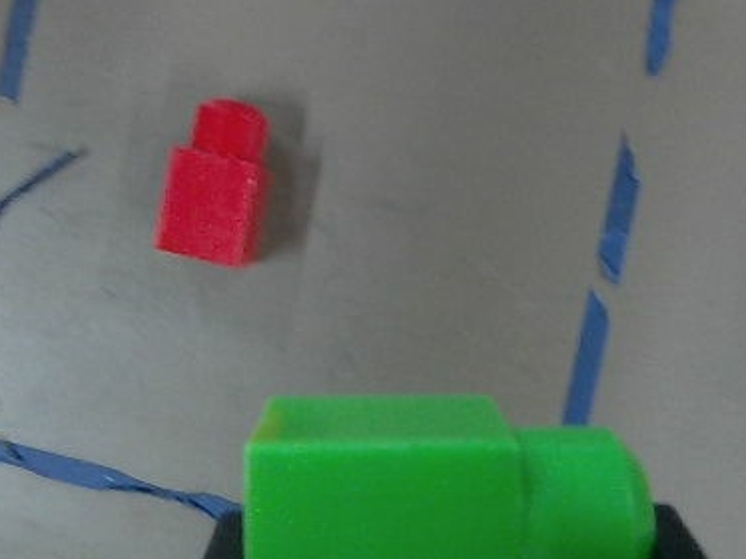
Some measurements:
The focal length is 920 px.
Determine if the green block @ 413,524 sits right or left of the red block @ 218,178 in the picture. right
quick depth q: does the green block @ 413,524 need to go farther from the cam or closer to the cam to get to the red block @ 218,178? farther
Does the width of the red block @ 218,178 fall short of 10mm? Nope.
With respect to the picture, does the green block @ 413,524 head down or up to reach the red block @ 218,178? up
